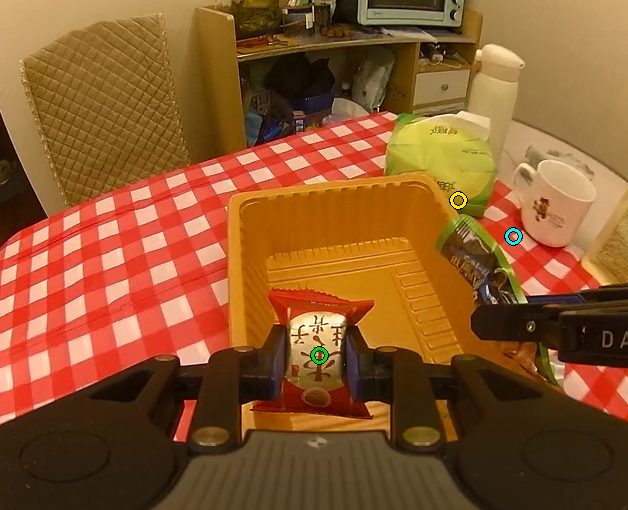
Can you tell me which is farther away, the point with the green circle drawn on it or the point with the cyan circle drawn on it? the point with the cyan circle drawn on it
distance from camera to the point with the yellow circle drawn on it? roughly 40.1 cm
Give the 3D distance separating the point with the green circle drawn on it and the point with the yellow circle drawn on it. roughly 33.4 cm
